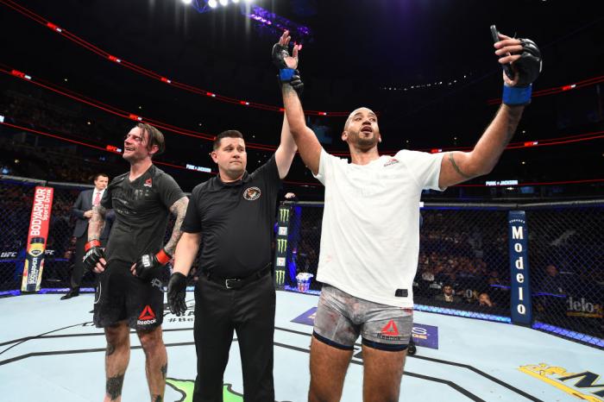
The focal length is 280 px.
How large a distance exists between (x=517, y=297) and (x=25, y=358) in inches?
218

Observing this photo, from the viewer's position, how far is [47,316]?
337 centimetres

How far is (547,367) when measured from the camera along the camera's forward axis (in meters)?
2.61

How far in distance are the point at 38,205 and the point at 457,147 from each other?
15.7 meters

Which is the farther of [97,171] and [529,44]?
[97,171]

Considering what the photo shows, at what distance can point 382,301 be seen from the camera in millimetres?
1173

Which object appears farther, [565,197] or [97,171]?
[97,171]

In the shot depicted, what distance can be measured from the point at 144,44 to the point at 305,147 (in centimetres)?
1604

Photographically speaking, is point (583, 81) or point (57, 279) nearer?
point (57, 279)

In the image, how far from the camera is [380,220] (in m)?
1.25

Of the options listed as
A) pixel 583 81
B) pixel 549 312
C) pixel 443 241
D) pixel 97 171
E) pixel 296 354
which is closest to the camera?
pixel 296 354

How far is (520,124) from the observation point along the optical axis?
13.0 meters

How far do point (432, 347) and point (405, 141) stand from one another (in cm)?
1430

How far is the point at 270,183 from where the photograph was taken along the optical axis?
1673 mm

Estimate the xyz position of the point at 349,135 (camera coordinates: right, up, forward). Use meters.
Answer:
(0.25, 0.34, 1.48)

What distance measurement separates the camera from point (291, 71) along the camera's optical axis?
1.50 metres

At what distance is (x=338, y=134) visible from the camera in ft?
60.5

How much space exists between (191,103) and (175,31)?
14.3 feet

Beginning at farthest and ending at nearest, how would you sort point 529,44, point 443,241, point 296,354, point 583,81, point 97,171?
point 97,171
point 583,81
point 443,241
point 296,354
point 529,44

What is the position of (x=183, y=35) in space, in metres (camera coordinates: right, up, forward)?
(-5.59, 7.78, 13.31)

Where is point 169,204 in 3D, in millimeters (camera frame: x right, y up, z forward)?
(-863, -20, 1843)

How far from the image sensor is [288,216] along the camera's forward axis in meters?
5.75

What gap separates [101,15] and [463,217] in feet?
56.1
